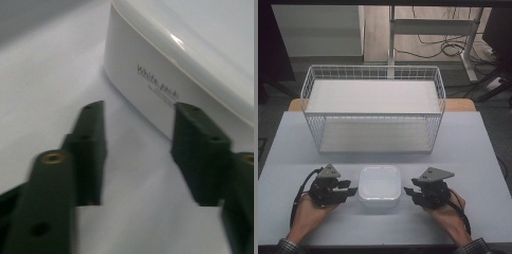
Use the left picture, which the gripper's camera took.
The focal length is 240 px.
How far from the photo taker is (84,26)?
17.5cm

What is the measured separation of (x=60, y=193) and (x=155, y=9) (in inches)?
3.16

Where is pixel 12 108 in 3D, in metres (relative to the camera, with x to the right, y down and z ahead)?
(-0.065, -0.010, 0.135)

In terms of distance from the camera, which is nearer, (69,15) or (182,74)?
(182,74)

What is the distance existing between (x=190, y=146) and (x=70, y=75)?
0.314 feet

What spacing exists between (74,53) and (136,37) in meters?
0.07

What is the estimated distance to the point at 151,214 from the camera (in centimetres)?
12.4

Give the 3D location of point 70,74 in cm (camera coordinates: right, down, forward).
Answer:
(-3.7, -3.4, 15.4)

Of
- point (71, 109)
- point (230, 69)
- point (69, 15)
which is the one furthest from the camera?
point (69, 15)

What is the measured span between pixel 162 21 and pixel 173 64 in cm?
1.8

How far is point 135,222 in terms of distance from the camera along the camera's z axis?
121 mm

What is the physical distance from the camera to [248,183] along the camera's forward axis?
2.57 inches

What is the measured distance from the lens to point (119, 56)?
12.7 centimetres

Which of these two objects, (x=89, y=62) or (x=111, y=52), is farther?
(x=89, y=62)

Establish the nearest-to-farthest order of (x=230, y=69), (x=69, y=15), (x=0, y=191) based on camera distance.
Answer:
(x=230, y=69)
(x=0, y=191)
(x=69, y=15)

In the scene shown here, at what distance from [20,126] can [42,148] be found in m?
0.02

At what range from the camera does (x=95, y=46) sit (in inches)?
6.63

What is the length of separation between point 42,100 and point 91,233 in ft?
0.26

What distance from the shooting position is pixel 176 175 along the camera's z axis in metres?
0.14

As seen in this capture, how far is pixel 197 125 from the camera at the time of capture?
0.09 m

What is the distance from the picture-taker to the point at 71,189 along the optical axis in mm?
63

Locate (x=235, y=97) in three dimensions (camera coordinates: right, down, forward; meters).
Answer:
(0.041, -0.011, 0.090)
